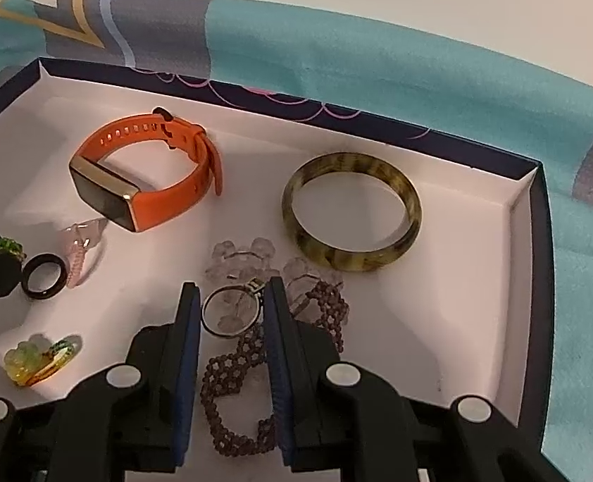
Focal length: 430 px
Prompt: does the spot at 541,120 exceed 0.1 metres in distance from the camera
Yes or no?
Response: Yes.

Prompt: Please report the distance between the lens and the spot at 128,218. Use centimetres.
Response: The spot at 128,218 sits about 17.1 centimetres away.

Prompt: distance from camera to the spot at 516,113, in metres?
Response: It's roughly 0.218 metres from the lens.

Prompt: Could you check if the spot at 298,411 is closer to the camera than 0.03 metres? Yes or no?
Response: No.

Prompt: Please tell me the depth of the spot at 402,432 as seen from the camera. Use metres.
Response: Depth: 0.070 metres.

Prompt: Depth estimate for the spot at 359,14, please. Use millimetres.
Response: It's roughly 230 millimetres from the lens.

